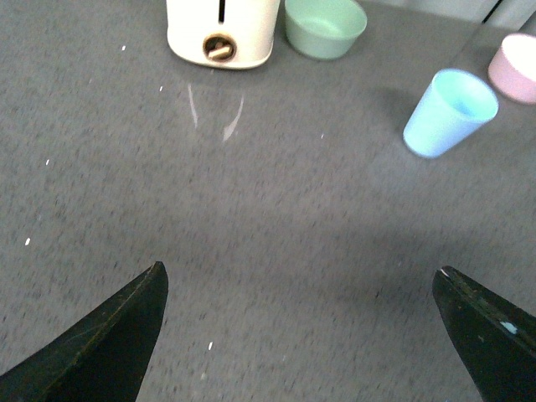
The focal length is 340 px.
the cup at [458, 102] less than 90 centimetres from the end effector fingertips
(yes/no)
yes
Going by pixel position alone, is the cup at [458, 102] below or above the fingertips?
above
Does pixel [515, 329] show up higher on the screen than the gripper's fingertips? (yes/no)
no
